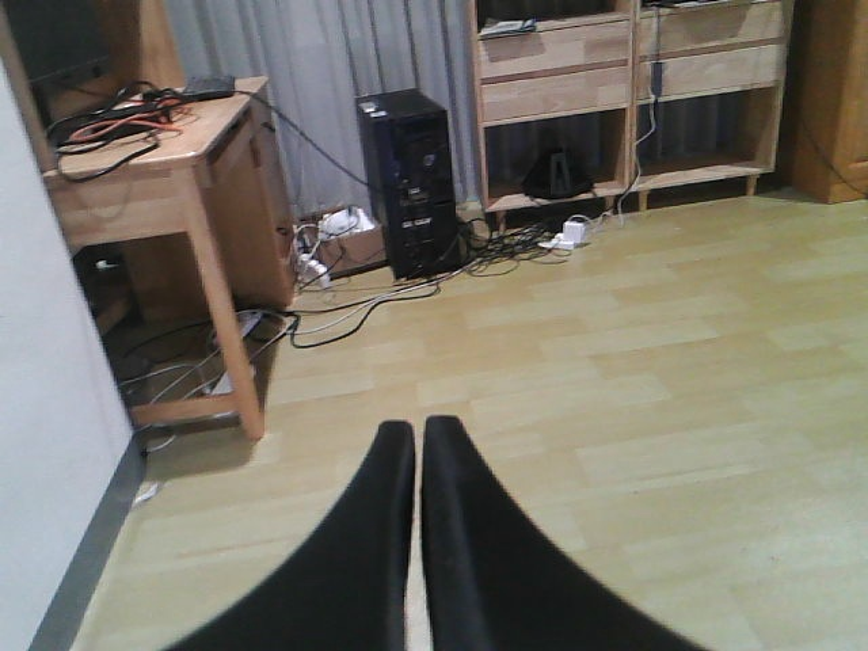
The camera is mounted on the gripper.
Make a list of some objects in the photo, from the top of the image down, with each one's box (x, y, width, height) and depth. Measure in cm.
1. gray curtain: [165, 0, 314, 214]; 275.7 cm
2. light wood shelf unit: [472, 0, 320, 224]; 246.2 cm
3. wooden cabinet: [781, 0, 87, 202]; 256.9 cm
4. wooden cabinet: [635, 0, 157, 205]; 249.4 cm
5. wooden cabinet: [473, 0, 163, 216]; 247.4 cm
6. black computer tower: [357, 90, 105, 188]; 221.7 cm
7. wooden desk: [45, 95, 249, 344]; 156.9 cm
8. black bag: [522, 148, 72, 51]; 266.6 cm
9. white power adapter: [563, 216, 23, 29]; 252.0 cm
10. white power adapter: [298, 254, 33, 35]; 248.5 cm

